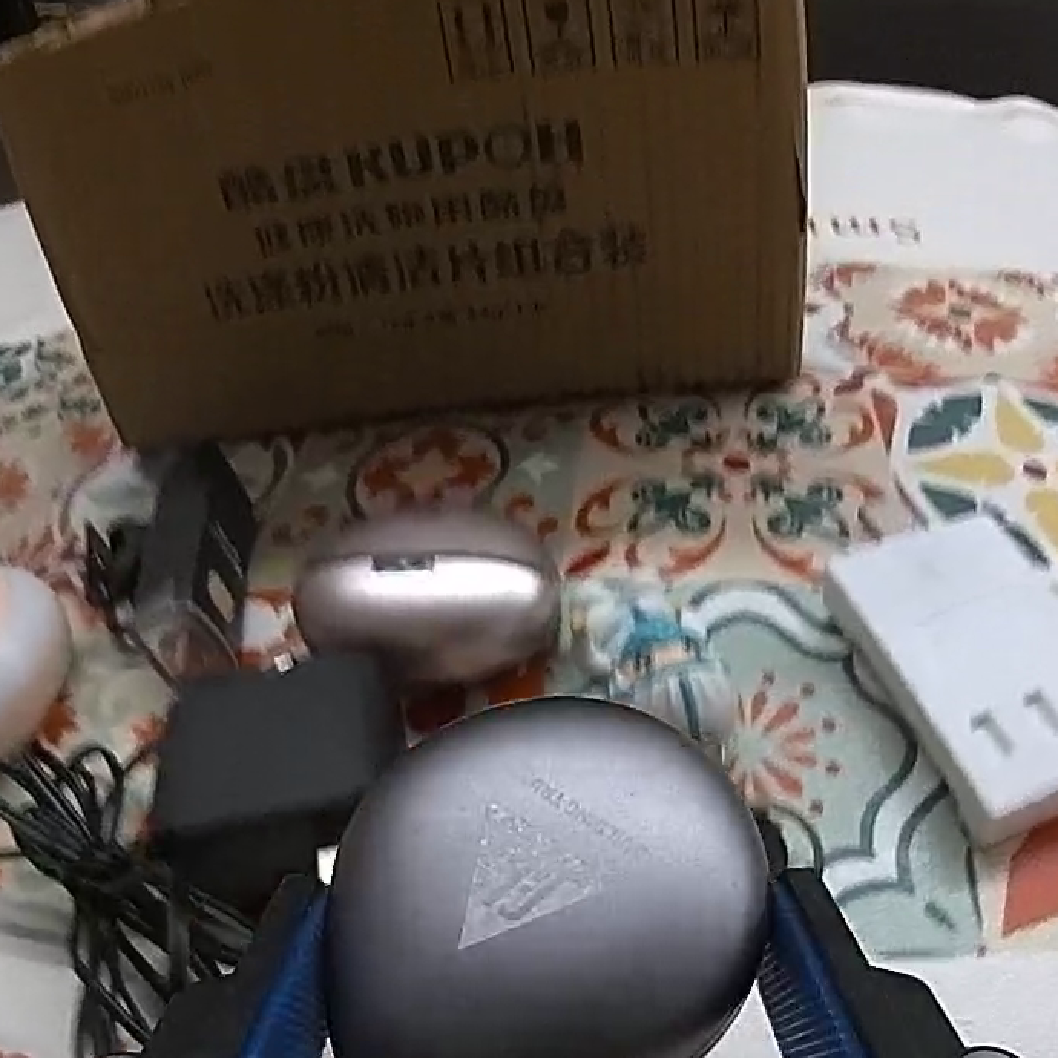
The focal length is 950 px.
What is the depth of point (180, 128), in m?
0.216
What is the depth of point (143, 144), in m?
0.220
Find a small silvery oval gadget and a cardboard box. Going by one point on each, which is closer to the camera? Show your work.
Small silvery oval gadget: at (552, 883), depth ≈ 10.4 cm
Cardboard box: at (476, 157), depth ≈ 22.6 cm
Depths: 10.4 < 22.6
Answer: small silvery oval gadget
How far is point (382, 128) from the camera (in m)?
0.219
